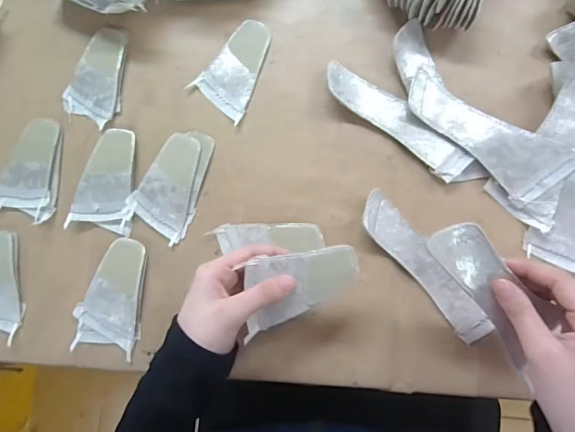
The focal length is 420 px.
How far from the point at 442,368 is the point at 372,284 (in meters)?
0.097

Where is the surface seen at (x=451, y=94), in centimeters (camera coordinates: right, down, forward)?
(15.5, -11.4, 39.4)

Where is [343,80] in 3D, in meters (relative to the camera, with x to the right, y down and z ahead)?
(0.054, -0.130, 0.402)

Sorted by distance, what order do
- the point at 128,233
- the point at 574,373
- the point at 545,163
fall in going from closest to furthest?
the point at 574,373 < the point at 545,163 < the point at 128,233

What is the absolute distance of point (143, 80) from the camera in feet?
1.407

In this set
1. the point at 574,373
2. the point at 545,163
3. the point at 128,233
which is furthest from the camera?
the point at 128,233

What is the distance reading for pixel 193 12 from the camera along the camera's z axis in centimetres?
42.9

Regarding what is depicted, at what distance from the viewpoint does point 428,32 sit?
406mm

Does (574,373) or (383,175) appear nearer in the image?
(574,373)

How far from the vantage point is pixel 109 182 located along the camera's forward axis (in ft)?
1.365

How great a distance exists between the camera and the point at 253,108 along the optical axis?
16.41 inches

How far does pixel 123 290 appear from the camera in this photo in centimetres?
40.1

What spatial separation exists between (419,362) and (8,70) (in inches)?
19.65

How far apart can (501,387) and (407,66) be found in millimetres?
302

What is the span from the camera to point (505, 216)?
1.278ft

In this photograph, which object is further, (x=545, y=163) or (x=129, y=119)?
(x=129, y=119)

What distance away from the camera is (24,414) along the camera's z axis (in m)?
1.131

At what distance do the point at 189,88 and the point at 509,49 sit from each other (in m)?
0.314

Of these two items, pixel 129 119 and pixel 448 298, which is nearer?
pixel 448 298

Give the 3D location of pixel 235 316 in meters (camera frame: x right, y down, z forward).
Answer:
(-0.038, 0.073, 0.312)

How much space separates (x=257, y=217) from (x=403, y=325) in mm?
169

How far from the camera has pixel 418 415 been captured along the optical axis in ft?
1.623

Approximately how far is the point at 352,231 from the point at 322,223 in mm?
29
